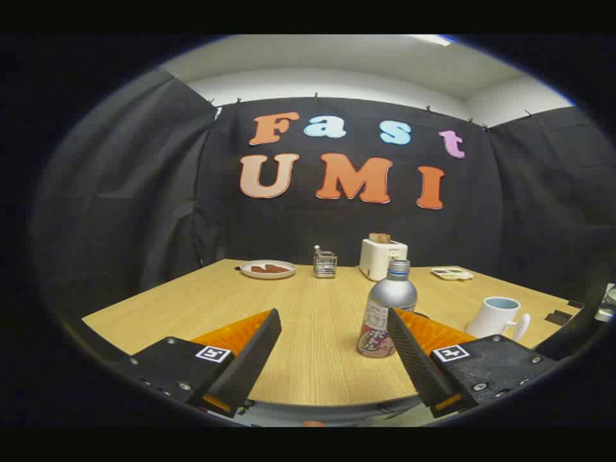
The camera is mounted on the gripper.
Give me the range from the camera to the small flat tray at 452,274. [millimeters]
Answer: Approximately 618 mm
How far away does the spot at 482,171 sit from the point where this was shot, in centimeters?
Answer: Approximately 77.7 cm
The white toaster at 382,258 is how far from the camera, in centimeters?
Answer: Approximately 60.6 cm
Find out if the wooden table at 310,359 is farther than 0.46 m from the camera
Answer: No
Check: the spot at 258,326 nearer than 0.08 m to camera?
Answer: No
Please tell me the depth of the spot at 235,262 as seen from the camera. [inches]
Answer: Approximately 32.2 in
